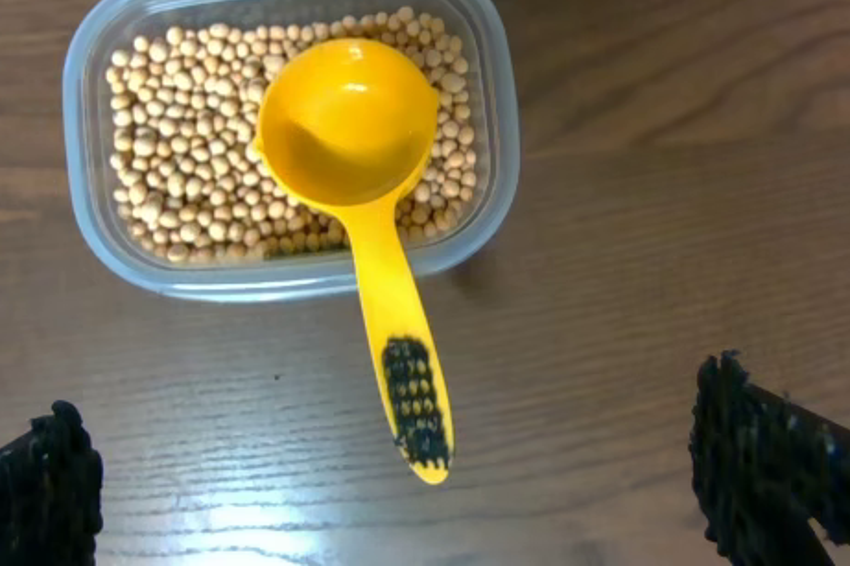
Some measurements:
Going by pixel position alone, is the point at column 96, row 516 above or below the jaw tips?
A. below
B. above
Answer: A
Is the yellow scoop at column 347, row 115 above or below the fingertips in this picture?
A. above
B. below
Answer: A
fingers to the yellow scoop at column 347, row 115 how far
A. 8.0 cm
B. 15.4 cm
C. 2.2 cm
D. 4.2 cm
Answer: B
